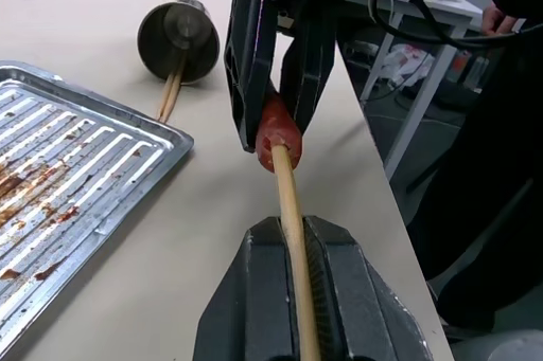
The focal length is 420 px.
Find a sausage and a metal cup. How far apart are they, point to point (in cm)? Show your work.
Sausage: pixel (277, 129), depth ≈ 13.8 cm
Metal cup: pixel (178, 28), depth ≈ 31.8 cm
Gap across the image ≈ 13.1 cm
Depth gap = 31.8 − 13.8 = 18.0 cm
Straight-line distance = √(gap across the image² + depth gap²) = √(13.1² + 18.0²) = 22.3 cm
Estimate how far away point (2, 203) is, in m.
0.190
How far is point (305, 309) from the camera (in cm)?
7.3
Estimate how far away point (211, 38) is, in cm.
31.9
